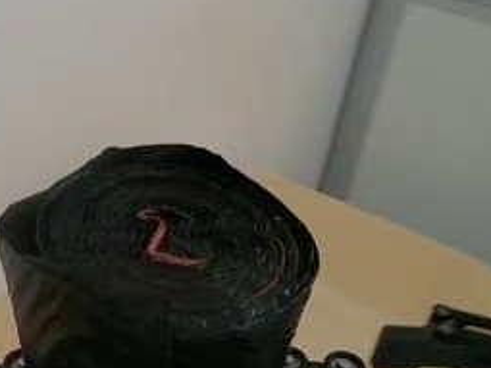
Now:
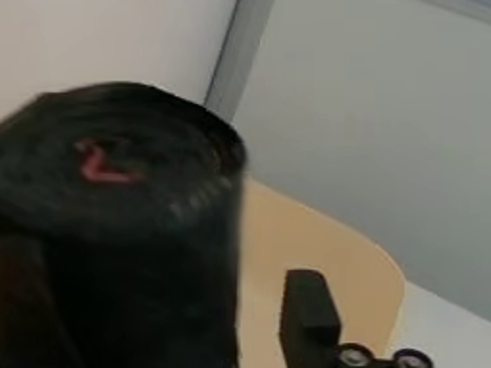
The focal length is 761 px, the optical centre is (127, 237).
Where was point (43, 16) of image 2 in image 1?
[178, 77]
